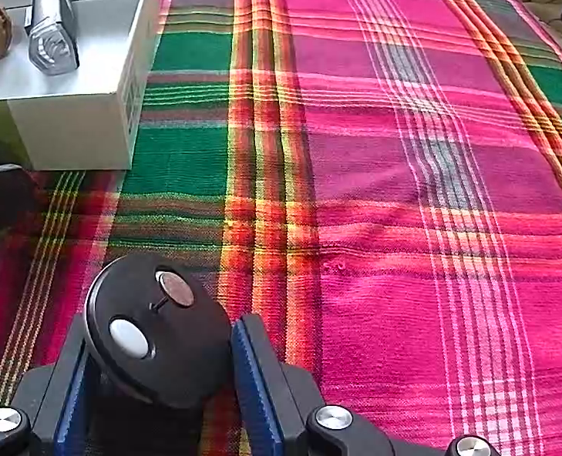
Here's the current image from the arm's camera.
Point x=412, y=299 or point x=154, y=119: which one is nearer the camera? Closer: point x=412, y=299
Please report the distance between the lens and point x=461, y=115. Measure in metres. I'd say 0.199 m.
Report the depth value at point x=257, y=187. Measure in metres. Roughly 0.164 m.
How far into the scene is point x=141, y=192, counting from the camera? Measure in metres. 0.157 m from the camera.
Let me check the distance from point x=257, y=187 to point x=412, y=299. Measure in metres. About 0.065 m.
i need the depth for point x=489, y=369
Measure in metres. 0.131 m.
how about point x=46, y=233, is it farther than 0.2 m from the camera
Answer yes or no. No
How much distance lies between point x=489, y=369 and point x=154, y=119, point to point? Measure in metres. About 0.151 m, straight-line.
